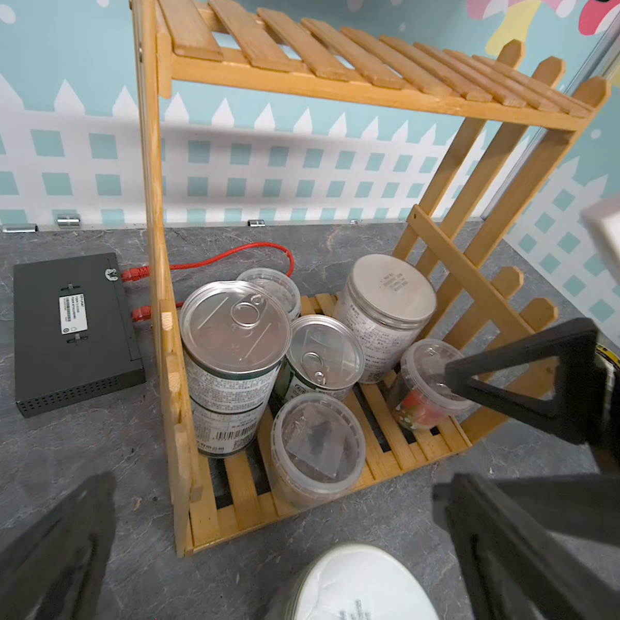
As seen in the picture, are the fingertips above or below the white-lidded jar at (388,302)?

below

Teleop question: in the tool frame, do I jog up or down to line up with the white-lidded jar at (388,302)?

down

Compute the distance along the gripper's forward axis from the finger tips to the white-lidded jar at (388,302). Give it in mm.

~210 mm

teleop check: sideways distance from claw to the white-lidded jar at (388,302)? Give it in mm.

98 mm to the right

